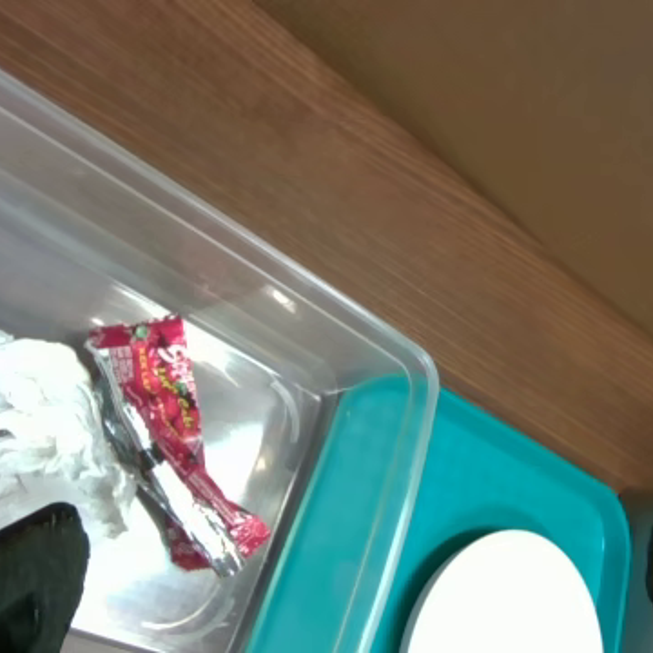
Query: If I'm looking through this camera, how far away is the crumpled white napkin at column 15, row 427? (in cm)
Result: Around 26.7 cm
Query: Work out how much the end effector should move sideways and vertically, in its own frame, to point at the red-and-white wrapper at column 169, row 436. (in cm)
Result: Left by 9.6 cm, down by 9.9 cm
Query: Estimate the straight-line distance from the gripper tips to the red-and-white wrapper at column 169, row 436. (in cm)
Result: Around 21.1 cm
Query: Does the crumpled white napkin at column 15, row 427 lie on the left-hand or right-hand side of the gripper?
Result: Left
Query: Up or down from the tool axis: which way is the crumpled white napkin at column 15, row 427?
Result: Down
